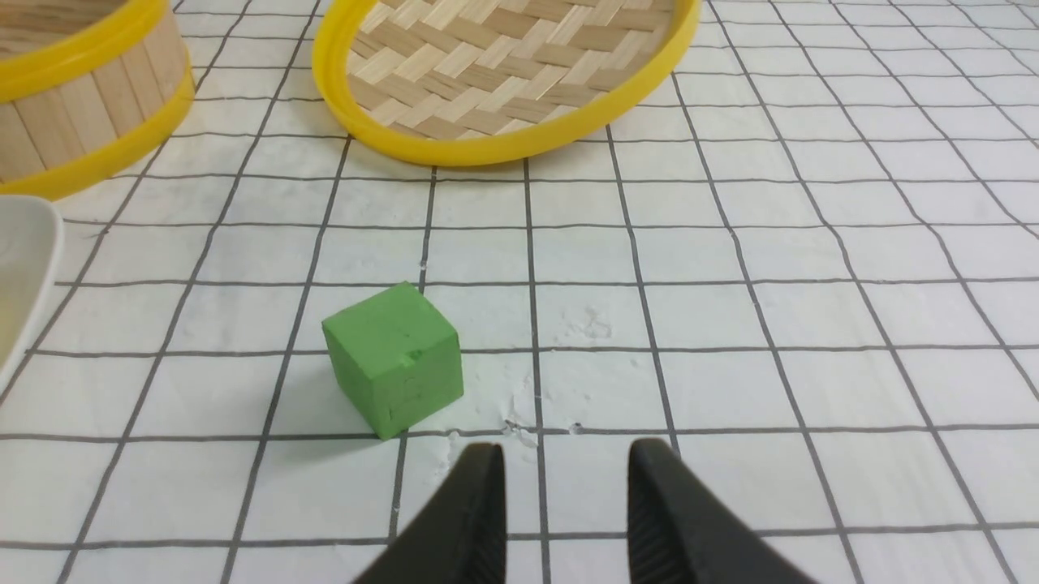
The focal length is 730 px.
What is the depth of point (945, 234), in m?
0.36
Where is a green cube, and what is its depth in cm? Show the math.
Location: (391, 337)
Endpoints: (364, 301), (430, 414)
Apparent span = sqrt((430 - 364)**2 + (414 - 301)**2) = 131 px
Actual span ~ 4.7 cm
Distance = focal length * actual span / apparent span = 730 * 4.7 / 131 = 26.2 cm
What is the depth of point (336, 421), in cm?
26.5
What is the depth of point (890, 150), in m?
0.41
